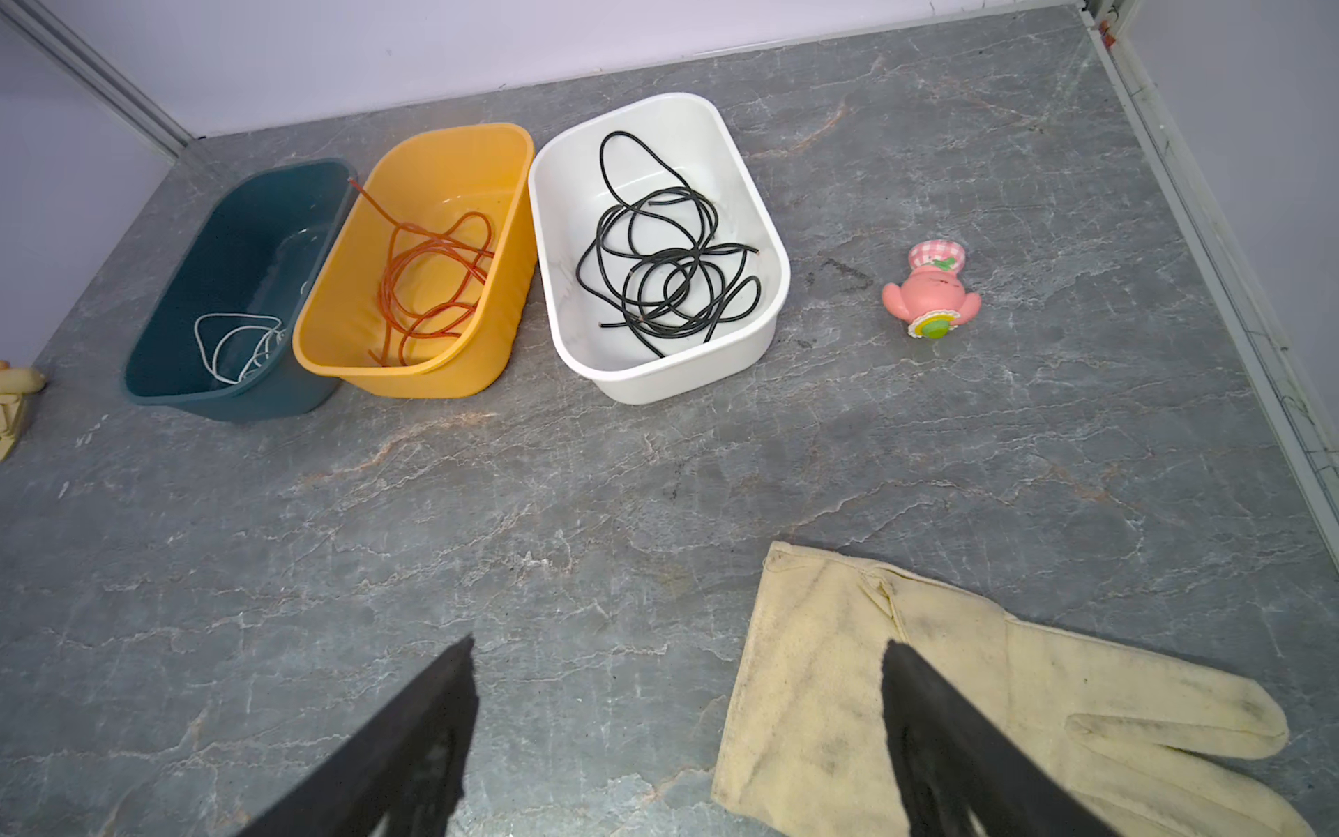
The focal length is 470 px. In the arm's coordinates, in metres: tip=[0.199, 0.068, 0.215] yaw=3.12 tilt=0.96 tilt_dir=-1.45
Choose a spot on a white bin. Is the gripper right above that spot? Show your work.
White bin: at (676, 120)
Spot straight below the gripper: (740, 663)
Offset right in the picture ~ -0.025 m
Offset up in the picture ~ 0.390 m
Picture right, in the arm's axes = (cos(yaw), sin(yaw)) = (cos(3.12), sin(3.12)) = (-1.000, 0.022)
Picture up, in the arm's axes = (-sin(yaw), cos(yaw)) = (-0.022, -1.000)
Move = offset right * picture right + offset up * picture up = -0.025 * (-1.000, 0.022) + 0.390 * (-0.022, -1.000) = (0.016, -0.391) m
New position = tip + move = (0.199, 0.068) + (0.016, -0.391) = (0.215, -0.323) m
Length of the move = sqrt(0.016**2 + (-0.391)**2) = 0.391 m
Lined up (within 0.02 m)? 0.391 >= 0.02, so no
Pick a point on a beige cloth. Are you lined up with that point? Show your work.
Beige cloth: at (1095, 704)
Spot straight below the gripper: (740, 663)
Offset right in the picture ~ 0.171 m
Offset up in the picture ~ -0.017 m
Picture right, in the arm's axes = (cos(yaw), sin(yaw)) = (cos(3.12), sin(3.12)) = (-1.000, 0.022)
Picture up, in the arm's axes = (-sin(yaw), cos(yaw)) = (-0.022, -1.000)
Move = offset right * picture right + offset up * picture up = 0.171 * (-1.000, 0.022) + (-0.017) * (-0.022, -1.000) = (-0.171, 0.021) m
New position = tip + move = (0.199, 0.068) + (-0.171, 0.021) = (0.028, 0.089) m
Length of the move = sqrt((-0.171)**2 + 0.021**2) = 0.172 m
Lined up (within 0.02 m)? 0.172 >= 0.02, so no
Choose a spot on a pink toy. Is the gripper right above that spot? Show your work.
Pink toy: at (932, 300)
Spot straight below the gripper: (740, 663)
Offset right in the picture ~ 0.140 m
Offset up in the picture ~ 0.197 m
Picture right, in the arm's axes = (cos(yaw), sin(yaw)) = (cos(3.12), sin(3.12)) = (-1.000, 0.022)
Picture up, in the arm's axes = (-sin(yaw), cos(yaw)) = (-0.022, -1.000)
Move = offset right * picture right + offset up * picture up = 0.140 * (-1.000, 0.022) + 0.197 * (-0.022, -1.000) = (-0.144, -0.194) m
New position = tip + move = (0.199, 0.068) + (-0.144, -0.194) = (0.055, -0.126) m
Length of the move = sqrt((-0.144)**2 + (-0.194)**2) = 0.242 m
Lined up (within 0.02 m)? 0.242 >= 0.02, so no
